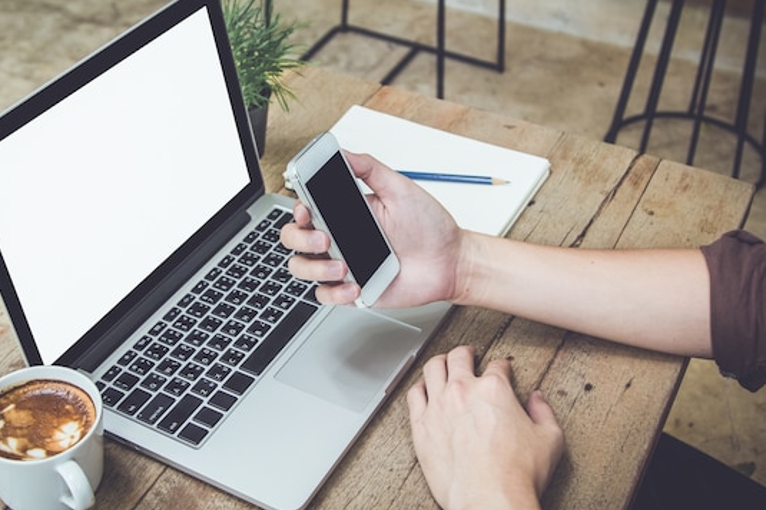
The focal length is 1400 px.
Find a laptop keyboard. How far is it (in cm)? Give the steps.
Pixel: (212, 340)
Opposite edges: (141, 420), (289, 214)
Size in pixels = √((289 - 141)² + (420 - 214)²) = 254 px
Real size ≈ 18.5 cm
Distance = focal length × real size / size in pixels = 1400 × 18.5 / 254 = 102.0 cm
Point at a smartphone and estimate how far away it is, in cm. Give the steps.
Pixel: (342, 215)
Opposite edges: (307, 145), (383, 291)
Size in pixels = √((383 - 307)² + (291 - 145)²) = 165 px
Real size ≈ 11.7 cm
Distance = focal length × real size / size in pixels = 1400 × 11.7 / 165 = 99.3 cm
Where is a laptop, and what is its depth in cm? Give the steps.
Pixel: (175, 267)
Opposite edges: (50, 82), (321, 482)
Size in pixels = √((321 - 50)² + (482 - 82)²) = 483 px
Real size ≈ 34.6 cm
Distance = focal length × real size / size in pixels = 1400 × 34.6 / 483 = 100.3 cm
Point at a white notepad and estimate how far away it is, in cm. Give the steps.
Pixel: (448, 158)
Opposite edges: (340, 121), (529, 201)
Size in pixels = √((529 - 340)² + (201 - 121)²) = 205 px
Real size ≈ 17.9 cm
Distance = focal length × real size / size in pixels = 1400 × 17.9 / 205 = 122.2 cm
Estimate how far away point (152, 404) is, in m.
0.971
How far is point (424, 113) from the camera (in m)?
1.301
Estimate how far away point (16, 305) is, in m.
0.936
